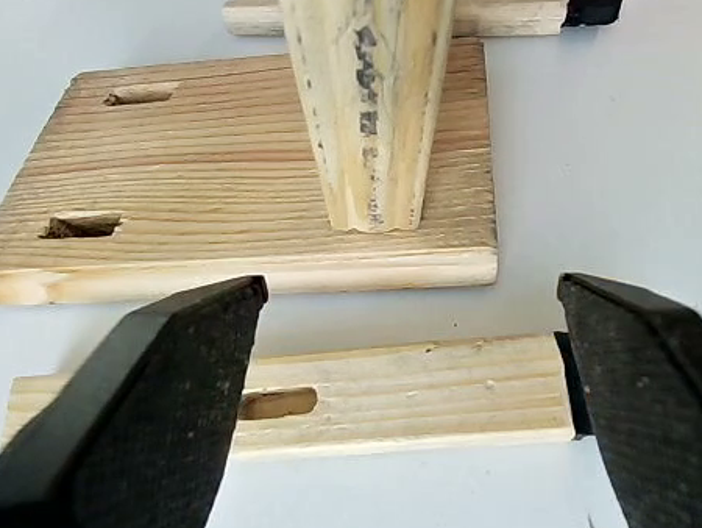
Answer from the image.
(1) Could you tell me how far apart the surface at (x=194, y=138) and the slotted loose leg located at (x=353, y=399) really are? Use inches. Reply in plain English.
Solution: The actual distance between the surface at (x=194, y=138) and the slotted loose leg located at (x=353, y=399) is close to 6.0 in.
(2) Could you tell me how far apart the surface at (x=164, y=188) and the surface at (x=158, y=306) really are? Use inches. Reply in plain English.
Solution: The actual distance between the surface at (x=164, y=188) and the surface at (x=158, y=306) is close to 6.3 in.
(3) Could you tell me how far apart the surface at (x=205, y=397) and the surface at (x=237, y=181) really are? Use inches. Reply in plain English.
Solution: The actual distance between the surface at (x=205, y=397) and the surface at (x=237, y=181) is close to 6.1 in.
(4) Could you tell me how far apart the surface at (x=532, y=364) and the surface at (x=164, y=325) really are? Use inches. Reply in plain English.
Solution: The actual distance between the surface at (x=532, y=364) and the surface at (x=164, y=325) is close to 4.8 in.
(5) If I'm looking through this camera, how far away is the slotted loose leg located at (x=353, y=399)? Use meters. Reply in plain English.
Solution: The depth of the slotted loose leg located at (x=353, y=399) is 0.161 m.
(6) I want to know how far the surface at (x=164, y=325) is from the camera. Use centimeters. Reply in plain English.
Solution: Along the camera's viewing axis, the surface at (x=164, y=325) is 7.2 cm out.
